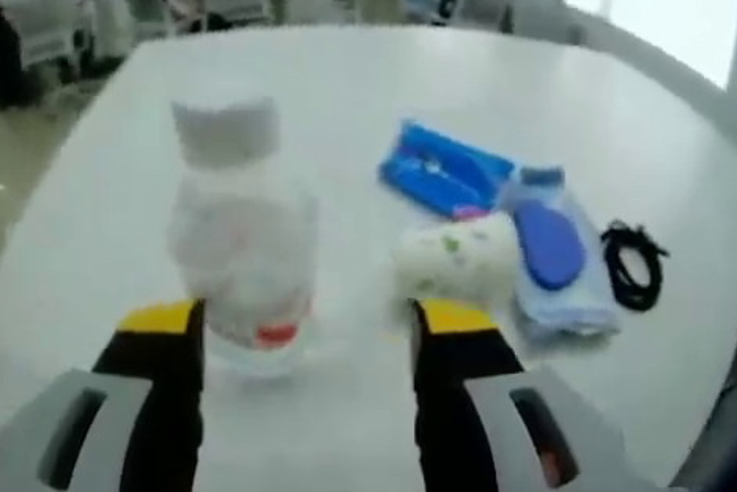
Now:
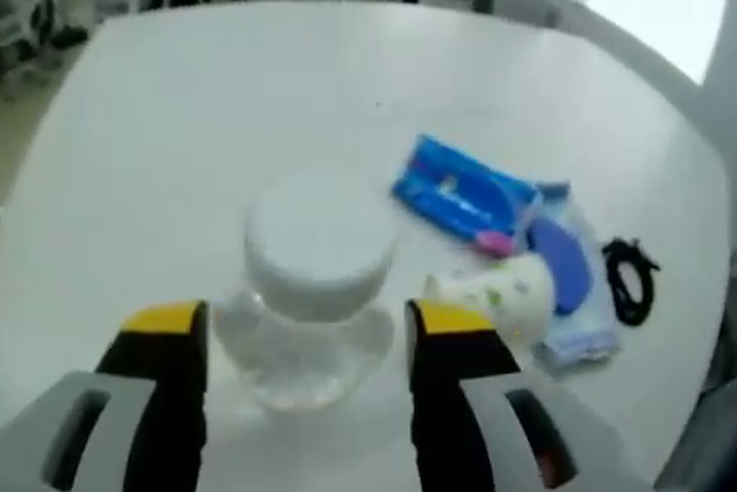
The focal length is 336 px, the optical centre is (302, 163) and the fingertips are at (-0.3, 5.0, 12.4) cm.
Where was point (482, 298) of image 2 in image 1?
[440, 247]
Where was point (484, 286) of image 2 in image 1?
[442, 234]
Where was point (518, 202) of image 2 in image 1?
[497, 177]
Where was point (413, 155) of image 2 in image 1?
[398, 140]
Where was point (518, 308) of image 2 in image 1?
[479, 255]
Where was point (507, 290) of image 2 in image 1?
[466, 237]
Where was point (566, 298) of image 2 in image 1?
[550, 272]
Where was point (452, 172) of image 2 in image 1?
[433, 152]
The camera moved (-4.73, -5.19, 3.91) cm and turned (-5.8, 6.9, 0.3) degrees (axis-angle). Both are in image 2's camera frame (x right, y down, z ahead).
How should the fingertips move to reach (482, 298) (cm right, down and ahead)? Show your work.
In image 1: (440, 247)
Lens distortion: too large to triangulate
Depth ≈ 17.3 cm
Right of the camera ≈ 11.1 cm
Down from the camera ≈ 8.3 cm
Offset = (right, down, depth) - fingertips = (11.1, 8.3, 17.3) - (-0.3, 5.0, 12.4) = (11.4, 3.3, 4.9) cm
Would closing now pinch that exact spot? no
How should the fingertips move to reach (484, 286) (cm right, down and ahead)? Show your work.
In image 1: (442, 234)
Lens distortion: too large to triangulate
Depth ≈ 17.8 cm
Right of the camera ≈ 11.4 cm
Down from the camera ≈ 7.7 cm
Offset = (right, down, depth) - fingertips = (11.4, 7.7, 17.8) - (-0.3, 5.0, 12.4) = (11.7, 2.7, 5.4) cm
Would closing now pinch that exact spot? no
